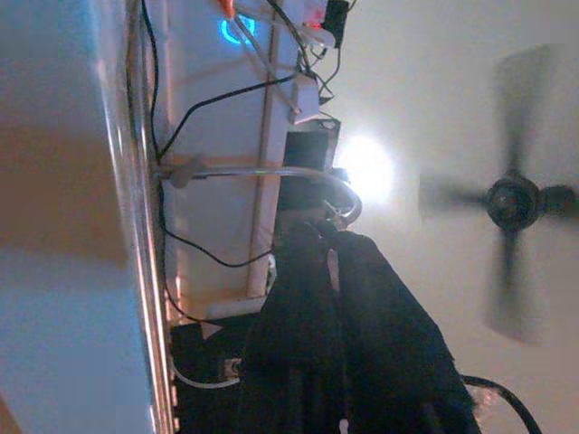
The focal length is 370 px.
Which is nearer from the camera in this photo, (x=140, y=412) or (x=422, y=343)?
(x=422, y=343)

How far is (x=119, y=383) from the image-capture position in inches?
5.98

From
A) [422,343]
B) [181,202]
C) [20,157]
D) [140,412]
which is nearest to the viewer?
[422,343]

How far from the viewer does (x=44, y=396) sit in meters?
0.149

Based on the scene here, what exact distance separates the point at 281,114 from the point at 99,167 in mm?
572

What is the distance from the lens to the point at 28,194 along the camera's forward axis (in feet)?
0.305

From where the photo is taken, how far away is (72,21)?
2.93 inches

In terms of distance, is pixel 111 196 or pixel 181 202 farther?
pixel 181 202

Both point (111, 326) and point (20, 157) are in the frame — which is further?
point (111, 326)

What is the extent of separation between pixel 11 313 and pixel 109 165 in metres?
0.066

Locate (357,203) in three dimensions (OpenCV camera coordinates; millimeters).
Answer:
(104, -22, 587)

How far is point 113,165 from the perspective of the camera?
0.312 ft

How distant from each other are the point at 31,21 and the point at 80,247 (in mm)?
60

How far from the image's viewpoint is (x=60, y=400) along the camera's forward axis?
153 millimetres

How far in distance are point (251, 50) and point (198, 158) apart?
0.642 ft

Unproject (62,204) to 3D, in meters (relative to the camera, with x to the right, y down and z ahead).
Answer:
(-0.062, -0.004, 0.097)

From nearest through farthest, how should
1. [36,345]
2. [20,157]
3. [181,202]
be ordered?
[20,157] < [36,345] < [181,202]

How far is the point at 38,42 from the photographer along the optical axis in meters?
0.074

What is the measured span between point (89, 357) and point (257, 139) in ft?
1.876

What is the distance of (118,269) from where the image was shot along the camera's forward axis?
116mm

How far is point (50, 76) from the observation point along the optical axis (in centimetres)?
7.8

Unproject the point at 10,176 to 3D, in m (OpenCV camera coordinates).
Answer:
(-0.069, -0.010, 0.089)
